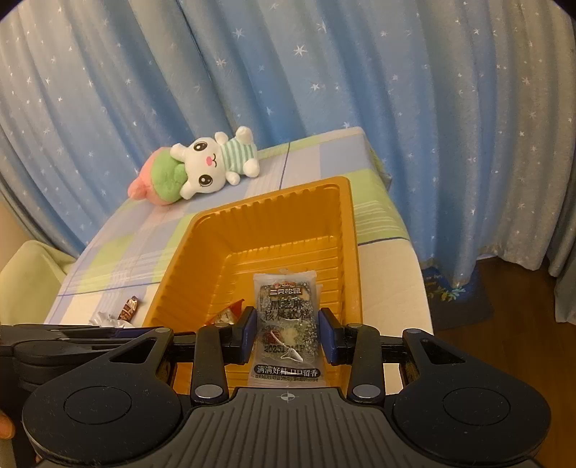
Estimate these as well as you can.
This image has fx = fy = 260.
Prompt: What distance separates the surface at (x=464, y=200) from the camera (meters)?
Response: Roughly 0.689 meters

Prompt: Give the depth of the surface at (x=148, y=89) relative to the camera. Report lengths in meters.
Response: Roughly 0.640 meters

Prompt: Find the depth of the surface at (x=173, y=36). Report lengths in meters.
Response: Roughly 0.465 meters

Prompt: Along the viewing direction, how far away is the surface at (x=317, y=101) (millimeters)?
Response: Roughly 600 millimeters

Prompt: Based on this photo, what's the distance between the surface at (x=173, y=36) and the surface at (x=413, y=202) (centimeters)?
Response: Roughly 87.9 centimeters

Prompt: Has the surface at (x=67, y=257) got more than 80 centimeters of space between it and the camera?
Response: Yes

